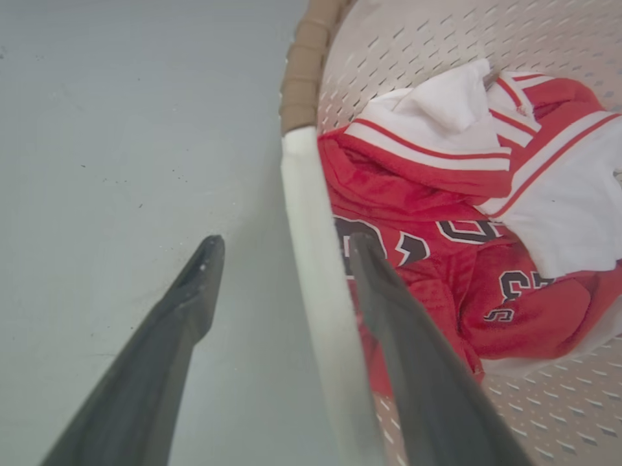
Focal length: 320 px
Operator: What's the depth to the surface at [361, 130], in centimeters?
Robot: 22.5 centimeters.
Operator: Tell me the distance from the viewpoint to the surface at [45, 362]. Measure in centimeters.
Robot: 22.7 centimeters.
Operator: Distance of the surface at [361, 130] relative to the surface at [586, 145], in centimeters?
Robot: 16.5 centimeters.
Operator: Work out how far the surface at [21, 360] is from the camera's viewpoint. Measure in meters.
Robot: 0.224 meters.
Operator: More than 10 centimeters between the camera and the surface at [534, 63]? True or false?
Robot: True.
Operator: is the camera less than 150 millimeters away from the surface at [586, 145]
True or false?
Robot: False.
